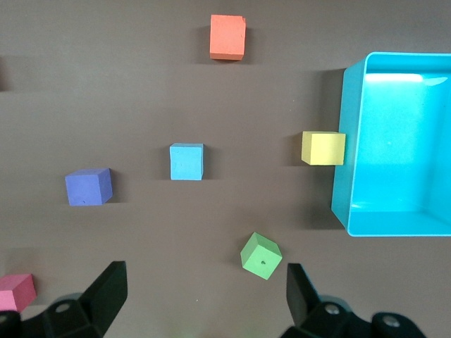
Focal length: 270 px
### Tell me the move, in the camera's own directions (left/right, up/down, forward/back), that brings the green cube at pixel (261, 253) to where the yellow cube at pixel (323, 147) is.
11.0cm right / 21.1cm up / 4.2cm back.

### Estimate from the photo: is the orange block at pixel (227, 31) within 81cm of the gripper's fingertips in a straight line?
Yep.

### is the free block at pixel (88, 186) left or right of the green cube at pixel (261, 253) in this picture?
Left.

